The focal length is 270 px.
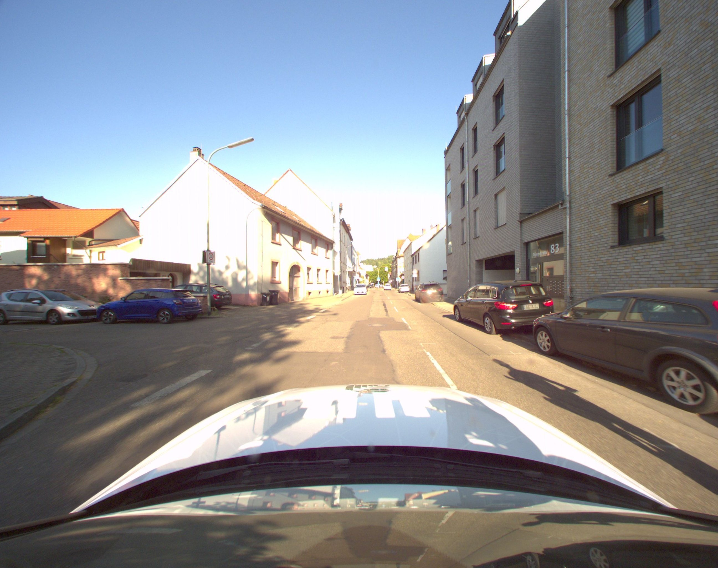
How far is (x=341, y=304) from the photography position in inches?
822

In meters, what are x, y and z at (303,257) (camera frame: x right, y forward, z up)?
(-5.71, 25.43, 2.29)

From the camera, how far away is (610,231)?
8.00 meters

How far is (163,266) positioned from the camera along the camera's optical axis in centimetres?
1663

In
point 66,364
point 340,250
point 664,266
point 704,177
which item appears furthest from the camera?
point 340,250

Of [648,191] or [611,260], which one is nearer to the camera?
[648,191]

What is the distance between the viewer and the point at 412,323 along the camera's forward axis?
10401 mm

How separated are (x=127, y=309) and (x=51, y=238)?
14743mm

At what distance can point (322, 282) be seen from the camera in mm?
30165

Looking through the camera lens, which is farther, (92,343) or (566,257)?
(566,257)

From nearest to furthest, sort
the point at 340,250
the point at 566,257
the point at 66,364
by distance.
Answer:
the point at 66,364, the point at 566,257, the point at 340,250

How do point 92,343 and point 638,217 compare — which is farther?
point 638,217

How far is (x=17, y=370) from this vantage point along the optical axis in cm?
481

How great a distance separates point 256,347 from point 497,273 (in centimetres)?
1718

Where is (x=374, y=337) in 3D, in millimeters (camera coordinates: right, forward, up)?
(316, 7835, -1570)

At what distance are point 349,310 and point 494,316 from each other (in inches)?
365

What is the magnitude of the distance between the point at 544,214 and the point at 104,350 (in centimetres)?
1527

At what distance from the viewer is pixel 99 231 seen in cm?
2016

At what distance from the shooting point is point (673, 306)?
362cm

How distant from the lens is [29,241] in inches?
784

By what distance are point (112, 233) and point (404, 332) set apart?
82.9 ft

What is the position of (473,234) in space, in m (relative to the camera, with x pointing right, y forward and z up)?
(7.80, 19.19, 3.37)

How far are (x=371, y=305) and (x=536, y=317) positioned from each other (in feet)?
44.1
